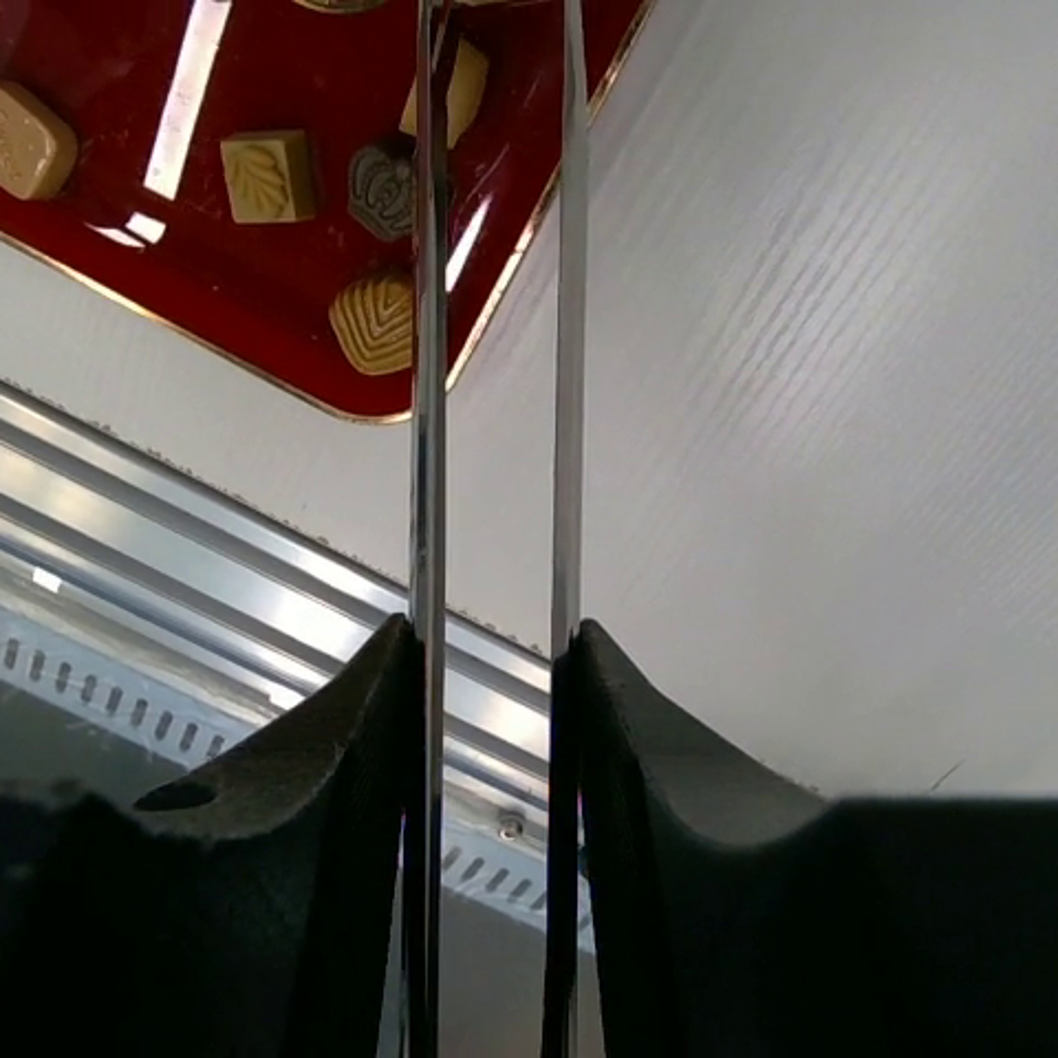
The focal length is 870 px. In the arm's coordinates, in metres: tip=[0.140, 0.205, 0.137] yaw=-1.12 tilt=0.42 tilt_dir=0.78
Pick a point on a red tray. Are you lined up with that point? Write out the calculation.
Red tray: pixel (245, 287)
Where the gripper would land: (560, 399)
Offset right in the picture ≈ -0.096 m
Offset up in the picture ≈ 0.030 m
Picture right, in the arm's axes = (cos(yaw), sin(yaw)) = (cos(-1.12), sin(-1.12)) = (0.436, -0.900)
Picture up, in the arm's axes = (-sin(yaw), cos(yaw)) = (0.900, 0.436)
Move = offset right × picture right + offset up × picture up = -0.096 × (0.436, -0.900) + 0.030 × (0.900, 0.436) = (-0.015, 0.099) m
Target = tip + move = (0.140, 0.205) + (-0.015, 0.099) = (0.125, 0.304) m
Distance to move = √((-0.015)² + 0.099²) = 0.100 m
Lined up (within 0.02 m)? 0.100 ≥ 0.02, so no
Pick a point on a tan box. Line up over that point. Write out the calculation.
Tan box: pixel (265, 164)
Where the gripper would land: (560, 399)
Offset right in the picture ≈ -0.078 m
Offset up in the picture ≈ 0.066 m
Picture right, in the arm's axes = (cos(yaw), sin(yaw)) = (cos(-1.12), sin(-1.12)) = (0.436, -0.900)
Picture up, in the arm's axes = (-sin(yaw), cos(yaw)) = (0.900, 0.436)
Move = offset right × picture right + offset up × picture up = -0.078 × (0.436, -0.900) + 0.066 × (0.900, 0.436) = (0.025, 0.099) m
Target = tip + move = (0.140, 0.205) + (0.025, 0.099) = (0.165, 0.304) m
Distance to move = √(0.025² + 0.099²) = 0.102 m
Lined up before moving (within 0.02 m)? 0.102 ≥ 0.02, so no
